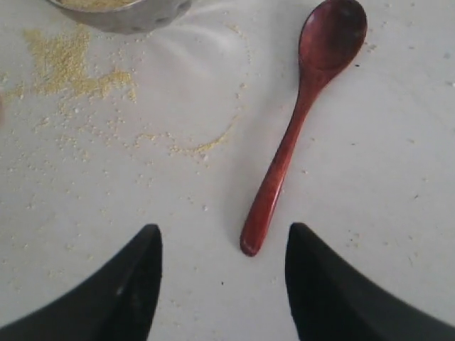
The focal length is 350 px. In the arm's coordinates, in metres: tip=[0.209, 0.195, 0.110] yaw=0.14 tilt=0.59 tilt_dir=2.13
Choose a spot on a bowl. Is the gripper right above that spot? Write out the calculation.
Bowl: pixel (121, 17)
Spot straight below the gripper: (267, 235)
Offset right in the image ≈ -0.081 m
Offset up in the image ≈ 0.132 m
Image right, in the arm's axes = (cos(yaw), sin(yaw)) = (cos(0.14), sin(0.14)) = (0.990, 0.140)
Image up, in the arm's axes = (-sin(yaw), cos(yaw)) = (-0.140, 0.990)
Move = offset right * image right + offset up * image up = -0.081 * (0.990, 0.140) + 0.132 * (-0.140, 0.990) = (-0.099, 0.119) m
Target = tip + move = (0.209, 0.195) + (-0.099, 0.119) = (0.110, 0.314) m
Distance to move = sqrt((-0.099)^2 + 0.119^2) = 0.155 m
Lined up (within 0.02 m)? 0.155 >= 0.02, so no
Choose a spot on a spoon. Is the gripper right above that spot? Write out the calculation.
Spoon: pixel (291, 136)
Spot straight below the gripper: (267, 235)
Offset right in the image ≈ 0.016 m
Offset up in the image ≈ 0.066 m
Image right, in the arm's axes = (cos(yaw), sin(yaw)) = (cos(0.14), sin(0.14)) = (0.990, 0.140)
Image up, in the arm's axes = (-sin(yaw), cos(yaw)) = (-0.140, 0.990)
Move = offset right * image right + offset up * image up = 0.016 * (0.990, 0.140) + 0.066 * (-0.140, 0.990) = (0.007, 0.068) m
Target = tip + move = (0.209, 0.195) + (0.007, 0.068) = (0.216, 0.263) m
Distance to move = sqrt(0.007^2 + 0.068^2) = 0.068 m
Lined up (within 0.02 m)? 0.068 >= 0.02, so no
